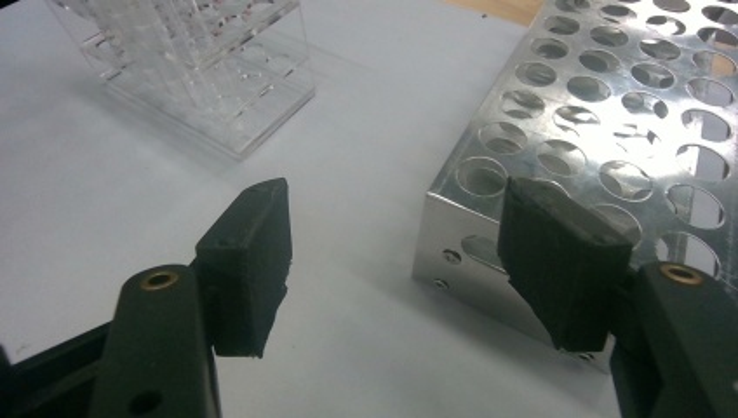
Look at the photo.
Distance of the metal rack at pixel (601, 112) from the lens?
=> 16.1 cm
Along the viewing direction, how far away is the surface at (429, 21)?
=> 33.4 cm
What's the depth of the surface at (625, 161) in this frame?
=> 14.5 cm
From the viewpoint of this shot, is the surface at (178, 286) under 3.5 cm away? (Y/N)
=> N
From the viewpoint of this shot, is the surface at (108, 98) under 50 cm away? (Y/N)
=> Y
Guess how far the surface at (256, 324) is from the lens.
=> 7.5 cm
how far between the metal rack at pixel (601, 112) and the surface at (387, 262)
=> 12.2 cm
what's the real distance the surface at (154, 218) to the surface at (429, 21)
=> 27.3 cm
